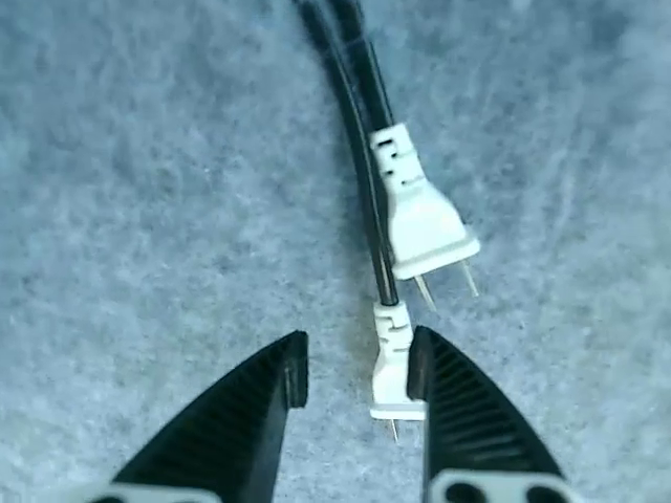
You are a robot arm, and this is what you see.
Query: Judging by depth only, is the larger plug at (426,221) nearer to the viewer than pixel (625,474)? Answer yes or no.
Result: Yes
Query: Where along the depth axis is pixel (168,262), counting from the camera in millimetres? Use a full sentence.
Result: The distance between the lens and pixel (168,262) is 141 millimetres.
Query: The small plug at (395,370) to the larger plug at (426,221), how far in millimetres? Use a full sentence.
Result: The real-world distance between the small plug at (395,370) and the larger plug at (426,221) is approximately 51 millimetres.
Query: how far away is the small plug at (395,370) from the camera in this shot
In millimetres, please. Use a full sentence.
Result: The camera depth at the small plug at (395,370) is 148 millimetres.
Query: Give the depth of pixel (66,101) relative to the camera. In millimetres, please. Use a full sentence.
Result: Relative to the camera, pixel (66,101) sits at a depth of 121 millimetres.
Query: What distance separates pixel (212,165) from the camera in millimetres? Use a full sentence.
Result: The camera sees pixel (212,165) at a depth of 127 millimetres.
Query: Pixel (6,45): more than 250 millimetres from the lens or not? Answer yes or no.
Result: No
